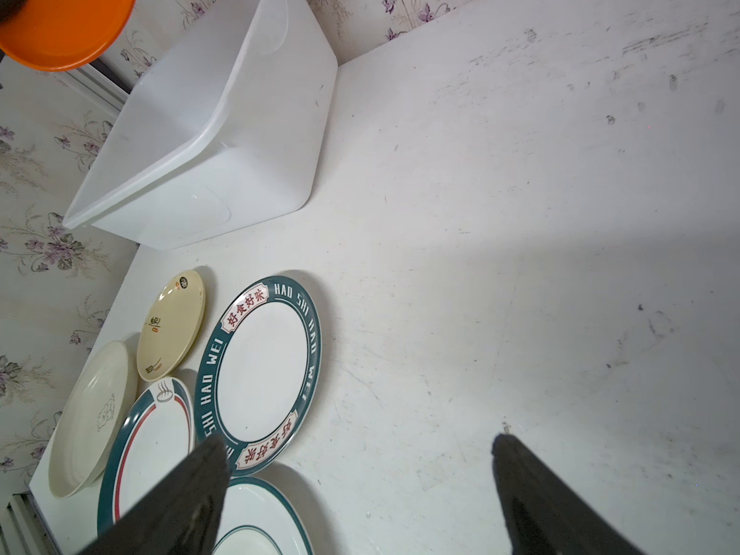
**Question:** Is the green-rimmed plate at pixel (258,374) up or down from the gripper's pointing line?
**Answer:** down

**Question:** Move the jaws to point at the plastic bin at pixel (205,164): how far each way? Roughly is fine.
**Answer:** left by 15 centimeters / up by 3 centimeters

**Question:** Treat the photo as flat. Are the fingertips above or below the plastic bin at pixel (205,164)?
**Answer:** below

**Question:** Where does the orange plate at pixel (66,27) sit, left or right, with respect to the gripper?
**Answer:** left

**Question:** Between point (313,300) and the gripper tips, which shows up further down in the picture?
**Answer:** the gripper tips

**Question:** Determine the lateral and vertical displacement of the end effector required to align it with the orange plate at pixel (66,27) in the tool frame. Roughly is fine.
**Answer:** left by 26 centimeters / up by 14 centimeters

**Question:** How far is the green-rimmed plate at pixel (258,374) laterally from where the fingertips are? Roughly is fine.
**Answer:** left by 10 centimeters

